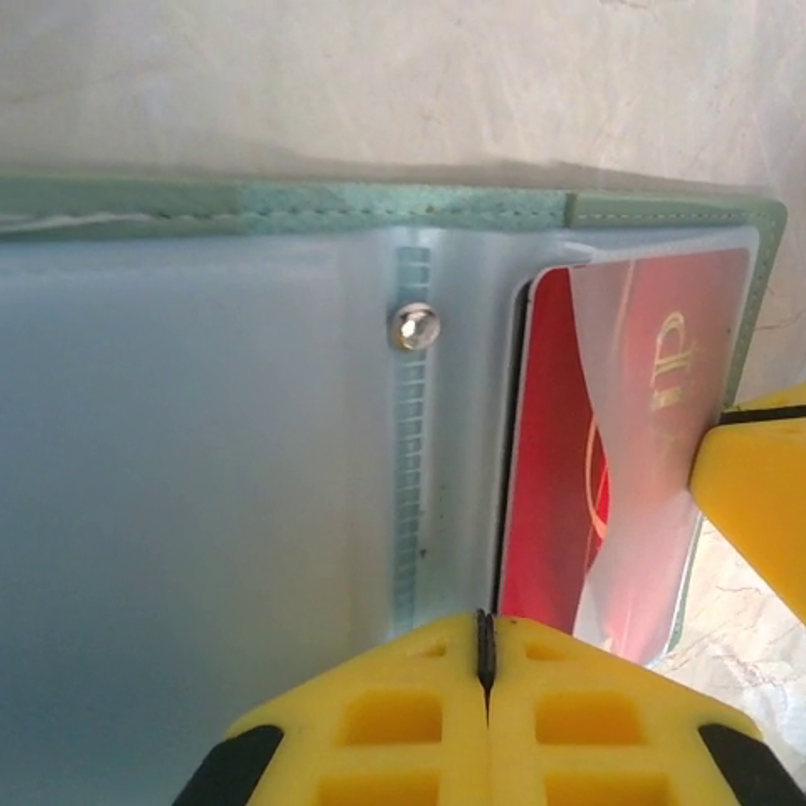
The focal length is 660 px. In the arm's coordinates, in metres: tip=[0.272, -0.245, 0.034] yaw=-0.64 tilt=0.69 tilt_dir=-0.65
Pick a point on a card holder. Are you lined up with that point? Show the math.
Card holder: pixel (293, 210)
Spot straight below the gripper: (429, 599)
Error right in the image ≈ -0.014 m
Error up in the image ≈ 0.061 m
Image right, in the arm's axes = (cos(yaw), sin(yaw)) = (cos(-0.64), sin(-0.64)) = (0.802, -0.597)
Image up, in the arm's axes = (-sin(yaw), cos(yaw)) = (0.597, 0.802)
Move = error right × image right + error up × image up = -0.014 × (0.802, -0.597) + 0.061 × (0.597, 0.802) = (0.025, 0.057) m
Target = tip + move = (0.272, -0.245) + (0.025, 0.057) = (0.297, -0.188) m
Length of the move = √(0.025² + 0.057²) = 0.062 m
Lined up (within 0.02 m)? 0.062 ≥ 0.02, so no
